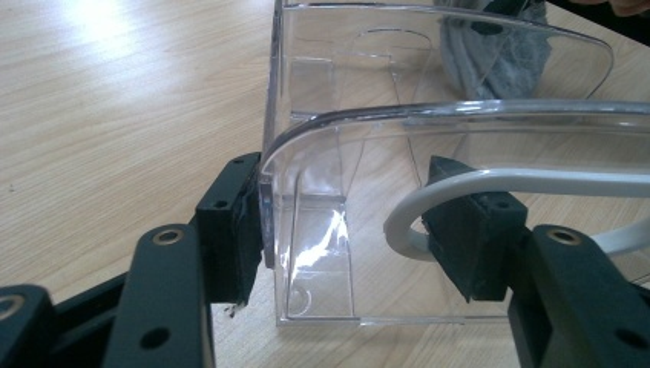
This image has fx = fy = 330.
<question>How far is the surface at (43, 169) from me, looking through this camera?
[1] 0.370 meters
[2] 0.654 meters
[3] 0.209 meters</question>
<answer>[3] 0.209 meters</answer>
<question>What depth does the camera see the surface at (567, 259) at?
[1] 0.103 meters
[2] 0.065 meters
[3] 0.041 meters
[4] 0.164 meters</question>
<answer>[2] 0.065 meters</answer>
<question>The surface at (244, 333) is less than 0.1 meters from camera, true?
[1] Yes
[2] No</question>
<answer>[2] No</answer>
